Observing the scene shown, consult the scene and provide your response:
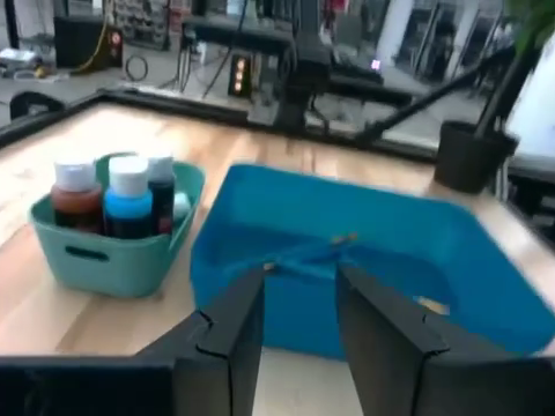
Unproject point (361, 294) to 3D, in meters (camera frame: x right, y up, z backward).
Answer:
(0.019, -0.019, -0.085)

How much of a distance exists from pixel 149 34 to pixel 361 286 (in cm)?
531.5

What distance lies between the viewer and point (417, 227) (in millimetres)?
416

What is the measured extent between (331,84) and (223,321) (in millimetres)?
1140

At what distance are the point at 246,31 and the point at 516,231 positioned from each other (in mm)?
903

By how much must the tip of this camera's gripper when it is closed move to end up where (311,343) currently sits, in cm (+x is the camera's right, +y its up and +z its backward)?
(1.7, -7.6, -15.5)

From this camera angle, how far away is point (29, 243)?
323mm

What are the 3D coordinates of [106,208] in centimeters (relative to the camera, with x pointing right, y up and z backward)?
(-12.4, 0.0, -26.9)

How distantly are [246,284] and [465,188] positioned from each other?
2.048 ft

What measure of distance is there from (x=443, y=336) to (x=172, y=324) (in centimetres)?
24.5

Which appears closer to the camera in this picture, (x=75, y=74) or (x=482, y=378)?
(x=482, y=378)

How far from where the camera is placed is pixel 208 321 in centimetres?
6.9

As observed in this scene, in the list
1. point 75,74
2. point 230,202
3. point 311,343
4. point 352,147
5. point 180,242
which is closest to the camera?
point 311,343

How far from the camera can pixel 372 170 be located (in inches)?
25.61

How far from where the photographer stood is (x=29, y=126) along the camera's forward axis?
1.701 ft

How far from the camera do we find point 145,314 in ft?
0.910

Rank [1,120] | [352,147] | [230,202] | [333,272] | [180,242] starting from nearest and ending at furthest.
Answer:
[180,242] → [333,272] → [230,202] → [352,147] → [1,120]

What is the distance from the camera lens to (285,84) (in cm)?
68.1

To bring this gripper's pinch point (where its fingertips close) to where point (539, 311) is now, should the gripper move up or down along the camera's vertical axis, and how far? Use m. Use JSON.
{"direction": "down", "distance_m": 0.054}

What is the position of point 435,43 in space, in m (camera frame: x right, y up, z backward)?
(1.943, 2.031, -4.653)

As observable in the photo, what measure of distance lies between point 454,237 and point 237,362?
0.390 metres

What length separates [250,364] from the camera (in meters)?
0.076

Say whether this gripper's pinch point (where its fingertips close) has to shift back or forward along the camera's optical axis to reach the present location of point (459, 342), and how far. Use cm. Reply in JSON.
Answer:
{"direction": "back", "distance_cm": 4.7}

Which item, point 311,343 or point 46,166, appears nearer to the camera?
point 311,343

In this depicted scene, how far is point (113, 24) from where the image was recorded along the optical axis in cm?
430.6

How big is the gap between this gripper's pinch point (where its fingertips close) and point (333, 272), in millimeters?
266

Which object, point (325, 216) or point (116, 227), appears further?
point (325, 216)
